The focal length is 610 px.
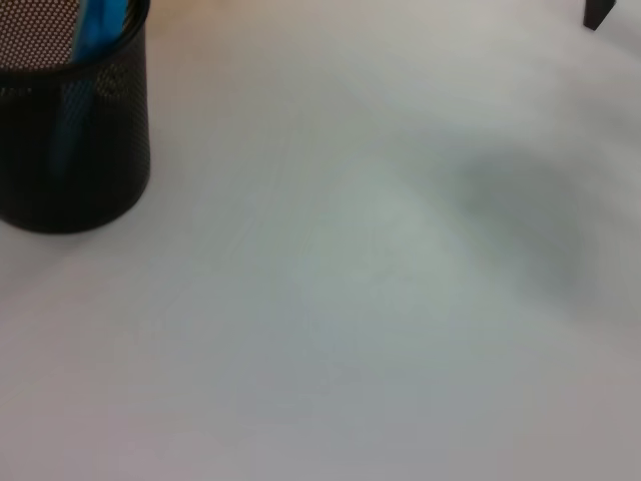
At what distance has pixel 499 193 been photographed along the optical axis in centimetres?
33.2

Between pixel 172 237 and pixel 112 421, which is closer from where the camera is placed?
pixel 112 421

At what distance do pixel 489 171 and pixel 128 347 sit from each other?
0.209 m

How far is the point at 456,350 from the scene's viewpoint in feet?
0.933

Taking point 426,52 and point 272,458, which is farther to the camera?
point 426,52

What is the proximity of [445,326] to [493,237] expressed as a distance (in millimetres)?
60

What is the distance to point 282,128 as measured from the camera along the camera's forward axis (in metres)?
0.325

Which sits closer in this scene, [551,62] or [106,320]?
[106,320]

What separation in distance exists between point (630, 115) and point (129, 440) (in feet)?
1.116

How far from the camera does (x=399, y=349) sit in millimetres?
279

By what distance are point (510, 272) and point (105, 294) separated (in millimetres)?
195

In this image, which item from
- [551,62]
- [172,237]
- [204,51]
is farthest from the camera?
[551,62]

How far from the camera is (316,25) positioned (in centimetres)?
36.5

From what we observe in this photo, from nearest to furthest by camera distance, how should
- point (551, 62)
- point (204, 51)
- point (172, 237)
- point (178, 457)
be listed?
point (178, 457)
point (172, 237)
point (204, 51)
point (551, 62)

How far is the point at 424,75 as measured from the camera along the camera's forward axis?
1.191ft

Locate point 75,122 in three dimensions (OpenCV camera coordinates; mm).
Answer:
(-83, -42, 216)

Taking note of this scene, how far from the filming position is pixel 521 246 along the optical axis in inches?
12.57

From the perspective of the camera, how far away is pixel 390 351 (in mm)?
278

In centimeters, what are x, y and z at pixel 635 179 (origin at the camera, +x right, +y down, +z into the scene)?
(18.6, -3.6, 35.7)

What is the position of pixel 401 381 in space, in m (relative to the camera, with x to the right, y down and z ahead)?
(0.039, 0.062, 0.272)

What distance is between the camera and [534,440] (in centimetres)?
27.2

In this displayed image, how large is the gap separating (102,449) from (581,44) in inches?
14.59
